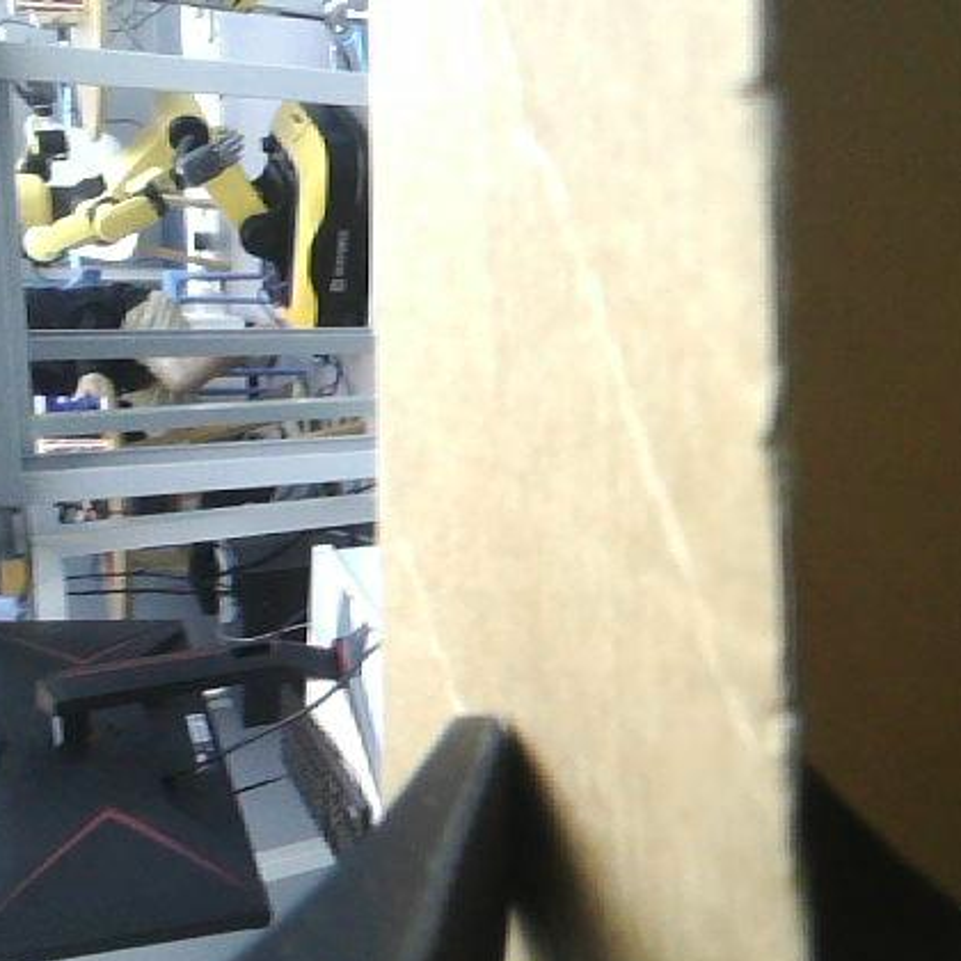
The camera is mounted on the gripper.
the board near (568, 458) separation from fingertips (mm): 44
